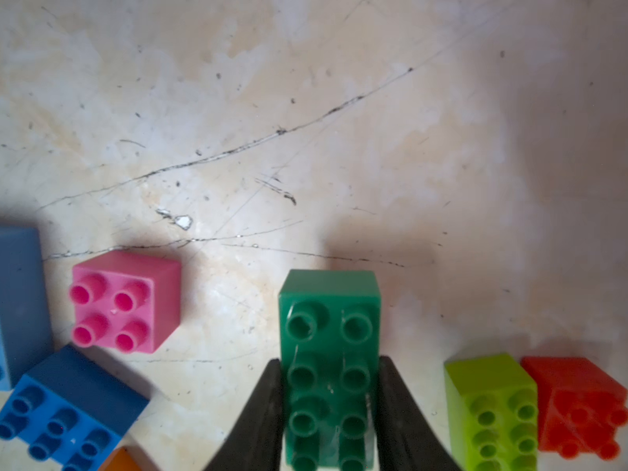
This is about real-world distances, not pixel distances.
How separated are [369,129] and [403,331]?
0.09 meters

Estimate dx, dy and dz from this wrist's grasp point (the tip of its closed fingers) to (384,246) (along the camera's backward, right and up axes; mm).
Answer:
(-21, 26, 45)

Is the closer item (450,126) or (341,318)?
(341,318)

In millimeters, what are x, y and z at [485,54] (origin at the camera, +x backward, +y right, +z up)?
(-98, 66, 65)

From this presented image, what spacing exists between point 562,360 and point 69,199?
0.23 m

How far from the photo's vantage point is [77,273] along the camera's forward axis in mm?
105

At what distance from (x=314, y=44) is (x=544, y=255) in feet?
0.42

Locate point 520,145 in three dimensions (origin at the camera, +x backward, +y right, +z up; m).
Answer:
(-0.104, 0.085, 0.034)

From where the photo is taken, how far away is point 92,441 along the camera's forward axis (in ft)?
0.39

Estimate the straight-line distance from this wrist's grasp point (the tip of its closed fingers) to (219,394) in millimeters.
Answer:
72

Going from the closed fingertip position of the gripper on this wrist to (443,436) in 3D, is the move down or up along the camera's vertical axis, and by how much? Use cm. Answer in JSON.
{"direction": "down", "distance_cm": 5.0}

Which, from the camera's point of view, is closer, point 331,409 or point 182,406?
point 331,409

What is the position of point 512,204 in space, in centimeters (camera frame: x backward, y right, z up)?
(-10.9, 8.5, 1.2)

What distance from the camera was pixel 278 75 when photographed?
0.340ft

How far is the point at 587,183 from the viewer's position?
10.6 cm

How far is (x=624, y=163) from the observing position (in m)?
0.10

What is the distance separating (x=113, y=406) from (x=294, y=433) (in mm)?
100

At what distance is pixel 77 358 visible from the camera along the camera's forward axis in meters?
0.13

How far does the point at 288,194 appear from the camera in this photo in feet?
0.37

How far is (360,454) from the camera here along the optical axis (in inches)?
3.42

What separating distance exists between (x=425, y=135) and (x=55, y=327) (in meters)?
0.19

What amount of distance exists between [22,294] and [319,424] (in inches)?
5.35

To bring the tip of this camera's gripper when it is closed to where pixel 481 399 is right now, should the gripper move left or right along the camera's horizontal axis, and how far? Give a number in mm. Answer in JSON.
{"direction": "right", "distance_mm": 66}

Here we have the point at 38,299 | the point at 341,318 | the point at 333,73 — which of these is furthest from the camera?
the point at 38,299

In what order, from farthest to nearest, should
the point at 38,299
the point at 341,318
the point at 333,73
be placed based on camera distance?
1. the point at 38,299
2. the point at 333,73
3. the point at 341,318

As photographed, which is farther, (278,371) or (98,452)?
(98,452)

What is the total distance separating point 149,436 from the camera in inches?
5.75
